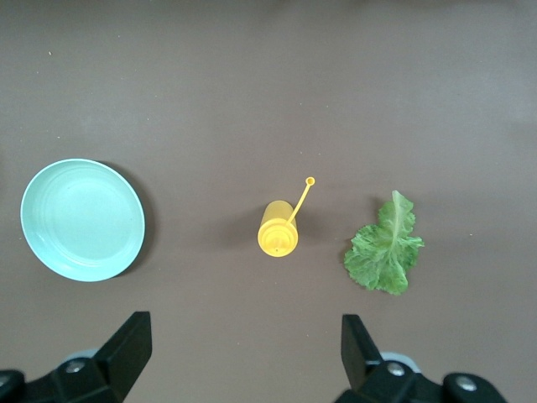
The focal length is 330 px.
Query: Please say whether the mint-green plate located at column 82, row 222 is too wide for gripper fingers that open to 10 cm. Reply YES or NO.
Result: YES
Query: Which way along the image's horizontal axis does the mint-green plate located at column 82, row 222 need to go to meet the leaf? Reply with left or right.
Result: right
Query: Which way along the image's horizontal axis does the yellow squeeze bottle need to go to meet the mint-green plate located at column 82, row 222? Reply with left or right.
Result: left
